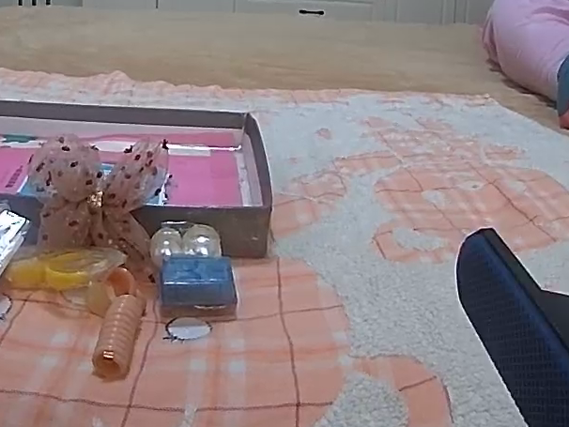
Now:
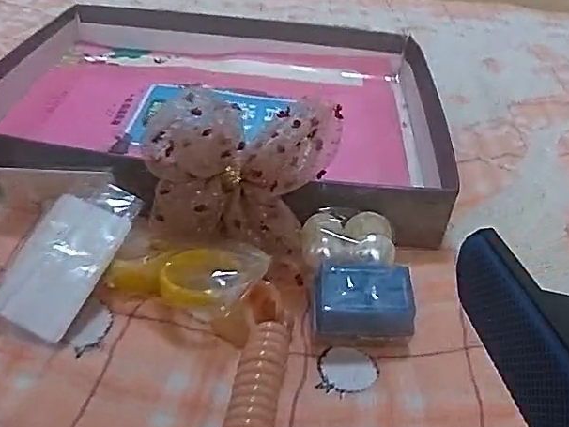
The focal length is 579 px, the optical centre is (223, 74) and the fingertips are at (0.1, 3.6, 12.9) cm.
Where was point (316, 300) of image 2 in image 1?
[162, 284]
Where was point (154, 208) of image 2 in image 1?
[40, 229]
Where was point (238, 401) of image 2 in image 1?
[103, 340]
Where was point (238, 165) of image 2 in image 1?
[99, 192]
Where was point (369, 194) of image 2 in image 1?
[200, 213]
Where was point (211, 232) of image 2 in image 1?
[82, 243]
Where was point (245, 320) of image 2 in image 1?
[107, 295]
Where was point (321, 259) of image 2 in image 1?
[164, 256]
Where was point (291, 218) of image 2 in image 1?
[141, 230]
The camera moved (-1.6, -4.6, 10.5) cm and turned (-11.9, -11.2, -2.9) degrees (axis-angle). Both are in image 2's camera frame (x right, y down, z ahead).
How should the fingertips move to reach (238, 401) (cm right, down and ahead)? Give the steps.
Match in image 1: (103, 340)
Lens distortion: large, but it has little effect on this depth
With the camera's turn undone = (103, 340) rotated by (11.9, 11.2, 2.9) degrees = (213, 198)
Disparity in y = 198 − 401 = -203 px
Pixels from centre = 198 − 74 = 124 px
Depth = (focal length × move down − pixels from centre × move ahead) ÷ disparity = (579 × (-4.6) − 124 × 10.5) ÷ (-203) = (-2663.4 − 1302) ÷ (-203) = -3965.4 ÷ (-203) = 19.5 cm
Right of the camera ≈ 0.5 cm
Down from the camera ≈ 12.5 cm
Offset = (right, down, depth) − fingertips = (0.5, 12.5, 19.5) − (0.1, 3.6, 12.9) = (0.4, 8.9, 6.6) cm
Would the fingertips close on that exact spot? no
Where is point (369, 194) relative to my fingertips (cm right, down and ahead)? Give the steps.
Match in image 1: (200, 213)
Lens distortion: small
With the camera's turn undone = (200, 213) rotated by (11.9, 11.2, 2.9) degrees = (309, 92)
Disparity in y = 92 − 194 = -102 px
Pixels from centre = 92 − 74 = 18 px
Depth = (focal length × move down − pixels from centre × move ahead) ÷ disparity = (579 × (-4.6) − 18 × 10.5) ÷ (-102) = (-2663.4 − 189) ÷ (-102) = -2852.4 ÷ (-102) = 28.0 cm
Right of the camera ≈ 7.3 cm
Down from the camera ≈ 6.0 cm
Offset = (right, down, depth) − fingertips = (7.3, 6.0, 28.0) − (0.1, 3.6, 12.9) = (7.2, 2.4, 15.1) cm
Would the fingertips close on that exact spot? no
